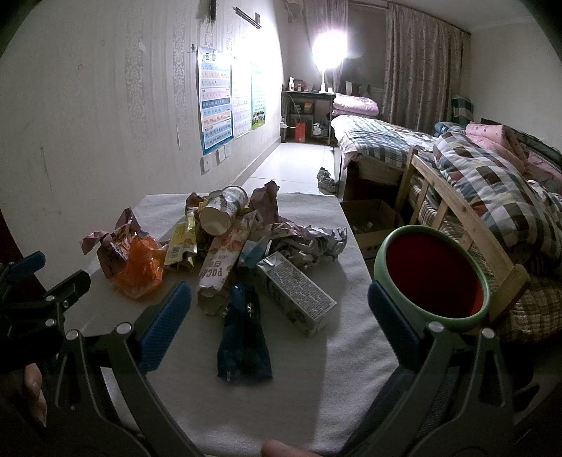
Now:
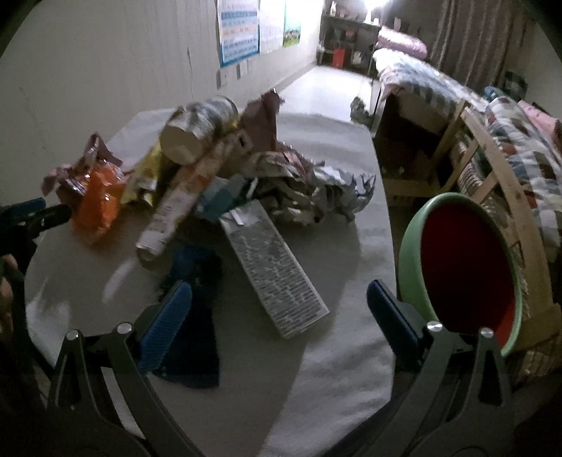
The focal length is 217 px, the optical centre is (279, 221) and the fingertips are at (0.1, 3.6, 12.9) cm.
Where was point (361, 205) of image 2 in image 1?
[340, 247]
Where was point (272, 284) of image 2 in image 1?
[299, 293]
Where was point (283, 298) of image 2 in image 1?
[308, 300]
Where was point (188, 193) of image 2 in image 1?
[231, 252]
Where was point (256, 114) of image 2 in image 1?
[262, 198]
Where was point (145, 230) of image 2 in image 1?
[203, 277]
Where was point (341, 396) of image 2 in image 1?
[362, 367]
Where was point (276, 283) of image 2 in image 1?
[301, 292]
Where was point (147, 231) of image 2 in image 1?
[205, 277]
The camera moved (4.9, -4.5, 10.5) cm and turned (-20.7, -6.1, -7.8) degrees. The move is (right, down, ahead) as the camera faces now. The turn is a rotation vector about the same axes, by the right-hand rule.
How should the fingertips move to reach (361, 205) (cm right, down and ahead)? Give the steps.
In image 1: (340, 247)
Lens distortion: too large to triangulate
Estimated depth ≈ 21.2 cm
Right of the camera ≈ 8.5 cm
Down from the camera ≈ -1.6 cm
From the fingertips = (right, down, depth) - fingertips = (8.5, -1.6, 21.2) - (0.1, 3.6, 12.9) = (8.4, -5.2, 8.3) cm
Between the fingers? no
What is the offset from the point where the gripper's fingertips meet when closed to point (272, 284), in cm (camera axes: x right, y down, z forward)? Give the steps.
In image 1: (299, 293)
Lens distortion: small
Without the rotation = (299, 293) rotated by (20.7, 6.1, 7.8) degrees = (317, 216)
Shift in y = 216 - 284 = -68 px
Pixels from centre = 216 - 221 = -5 px
Depth = (focal length × move down - pixels from centre × move ahead) / shift = (217 × (-4.5) - (-5) × 10.5) / (-68) = (-976.5 - (-52.5)) / (-68) = -924 / (-68) = 13.6 cm
Right of the camera ≈ -0.5 cm
Down from the camera ≈ 4.1 cm
From the fingertips = (right, down, depth) - fingertips = (-0.5, 4.1, 13.6) - (0.1, 3.6, 12.9) = (-0.6, 0.5, 0.7) cm
Between the fingers? maybe
